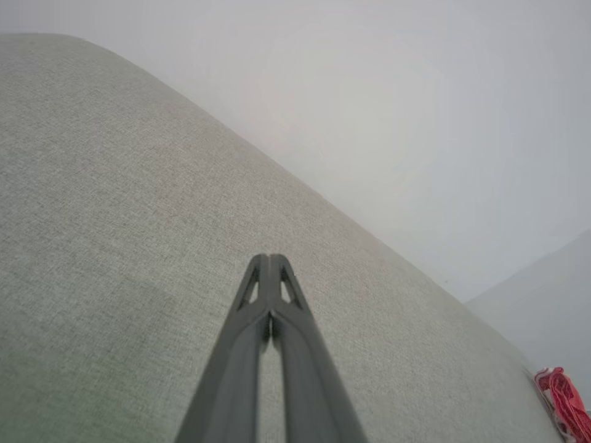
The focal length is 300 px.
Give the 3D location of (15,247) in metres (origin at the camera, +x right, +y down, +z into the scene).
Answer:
(-0.152, 0.014, 0.150)

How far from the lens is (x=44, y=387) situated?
12.8 centimetres

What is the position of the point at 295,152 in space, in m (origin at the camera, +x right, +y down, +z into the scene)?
(-0.002, -0.140, 0.608)

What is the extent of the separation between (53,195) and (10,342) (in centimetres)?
9.2

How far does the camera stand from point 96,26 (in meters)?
0.47

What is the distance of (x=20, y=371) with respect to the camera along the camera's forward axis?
0.12m

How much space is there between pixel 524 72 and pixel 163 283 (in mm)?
630

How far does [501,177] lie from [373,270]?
0.45 meters

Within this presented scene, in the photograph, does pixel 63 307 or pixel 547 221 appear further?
pixel 547 221

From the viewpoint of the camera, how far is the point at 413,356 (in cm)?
29.9

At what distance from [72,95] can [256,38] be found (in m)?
0.34

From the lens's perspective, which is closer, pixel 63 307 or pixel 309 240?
pixel 63 307

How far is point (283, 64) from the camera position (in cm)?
51.3

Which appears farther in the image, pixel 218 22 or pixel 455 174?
pixel 455 174

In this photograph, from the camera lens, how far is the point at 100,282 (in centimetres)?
16.7

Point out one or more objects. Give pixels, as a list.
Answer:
- garment (567, 403)

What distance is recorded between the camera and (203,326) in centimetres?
19.0

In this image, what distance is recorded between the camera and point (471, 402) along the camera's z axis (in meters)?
0.31
